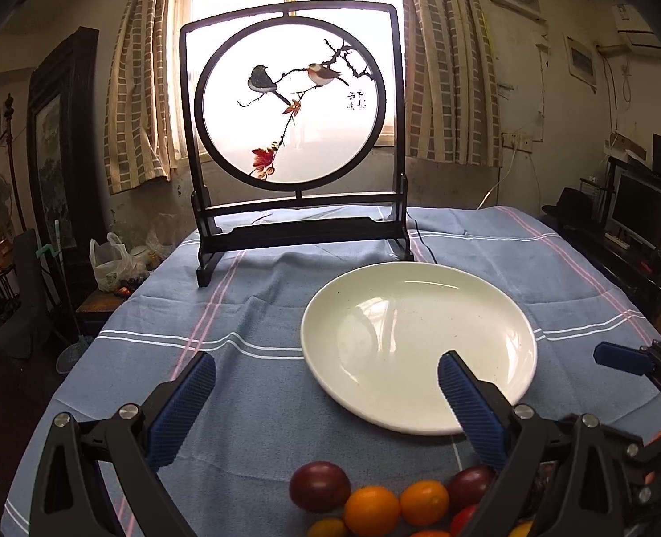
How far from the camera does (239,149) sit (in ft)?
1.250

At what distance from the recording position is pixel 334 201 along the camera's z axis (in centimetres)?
43.7

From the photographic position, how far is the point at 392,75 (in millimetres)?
347

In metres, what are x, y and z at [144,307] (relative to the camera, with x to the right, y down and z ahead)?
(-0.280, 0.056, 0.341)

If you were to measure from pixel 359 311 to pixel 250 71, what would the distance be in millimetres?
383

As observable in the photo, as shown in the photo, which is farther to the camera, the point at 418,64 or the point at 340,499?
the point at 418,64

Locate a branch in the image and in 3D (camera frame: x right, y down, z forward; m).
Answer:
[291,116], at (-0.059, -0.234, 0.371)

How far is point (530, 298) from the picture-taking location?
33.7 cm

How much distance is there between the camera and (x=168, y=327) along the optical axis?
0.311 meters

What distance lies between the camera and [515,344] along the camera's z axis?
24.0 centimetres

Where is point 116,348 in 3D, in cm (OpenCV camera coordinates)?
(-27.8, 10.1, 26.5)

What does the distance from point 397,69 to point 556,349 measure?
1.490 feet

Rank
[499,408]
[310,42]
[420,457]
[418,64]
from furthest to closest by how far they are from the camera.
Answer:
[418,64] → [310,42] → [420,457] → [499,408]

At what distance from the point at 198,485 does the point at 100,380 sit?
0.189 m

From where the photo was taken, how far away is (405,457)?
0.172 metres

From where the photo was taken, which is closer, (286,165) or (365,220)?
(286,165)

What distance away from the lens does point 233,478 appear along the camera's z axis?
155mm

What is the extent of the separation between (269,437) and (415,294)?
25.1cm
